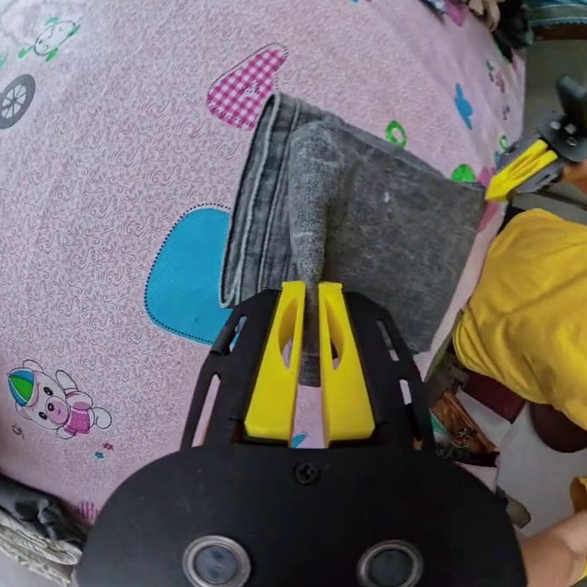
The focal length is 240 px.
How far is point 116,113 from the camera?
142 mm

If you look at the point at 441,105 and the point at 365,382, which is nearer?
the point at 365,382

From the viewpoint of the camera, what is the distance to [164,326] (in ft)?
0.741

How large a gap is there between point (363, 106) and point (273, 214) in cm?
18.0

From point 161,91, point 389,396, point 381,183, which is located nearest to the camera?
point 389,396

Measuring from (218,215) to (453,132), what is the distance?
15.86 inches

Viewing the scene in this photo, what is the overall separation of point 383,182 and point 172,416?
14.50 inches

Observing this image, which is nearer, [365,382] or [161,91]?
[365,382]

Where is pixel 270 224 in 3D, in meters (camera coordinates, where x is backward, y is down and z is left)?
(-0.211, -0.061, 0.020)

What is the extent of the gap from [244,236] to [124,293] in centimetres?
12.6

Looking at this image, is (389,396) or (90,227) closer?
(389,396)

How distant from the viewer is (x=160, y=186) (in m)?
0.183

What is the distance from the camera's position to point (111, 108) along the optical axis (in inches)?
5.43

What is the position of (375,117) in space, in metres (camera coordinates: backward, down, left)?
(-0.239, -0.212, -0.098)

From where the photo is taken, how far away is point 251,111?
0.189m

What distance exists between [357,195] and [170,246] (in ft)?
0.595

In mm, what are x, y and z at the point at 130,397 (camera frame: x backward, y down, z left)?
(-233, 122, 191)

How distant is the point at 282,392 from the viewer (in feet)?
0.238

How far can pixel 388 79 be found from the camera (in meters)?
0.228

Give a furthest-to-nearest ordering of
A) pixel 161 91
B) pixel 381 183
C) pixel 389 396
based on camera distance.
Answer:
pixel 381 183 > pixel 161 91 > pixel 389 396

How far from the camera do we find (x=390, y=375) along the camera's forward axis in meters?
0.076

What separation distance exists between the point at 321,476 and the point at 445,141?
450 millimetres

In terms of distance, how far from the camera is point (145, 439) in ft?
0.851
